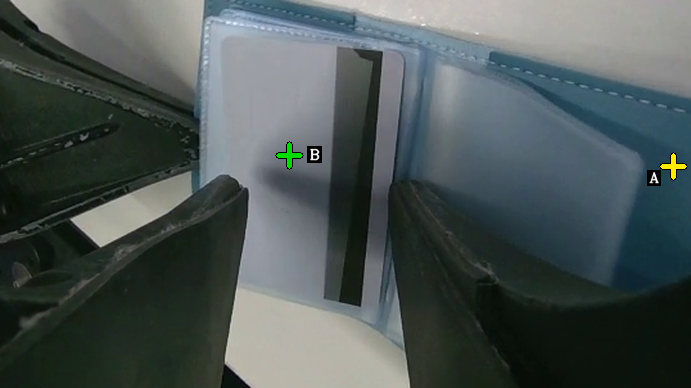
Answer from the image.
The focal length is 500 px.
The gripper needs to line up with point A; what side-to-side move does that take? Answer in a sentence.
To line the gripper up with point A, it needs to move 8.1 centimeters to the right.

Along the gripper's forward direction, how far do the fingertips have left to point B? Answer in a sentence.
The gripper's remaining advance to be level with point B is 1.5 centimeters.

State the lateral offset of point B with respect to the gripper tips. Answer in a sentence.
With respect to the gripper tips, the lateral displacement of point B is 0.9 centimeters to the left.

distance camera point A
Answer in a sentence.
The distance from the camera to point A is 11.3 centimeters.

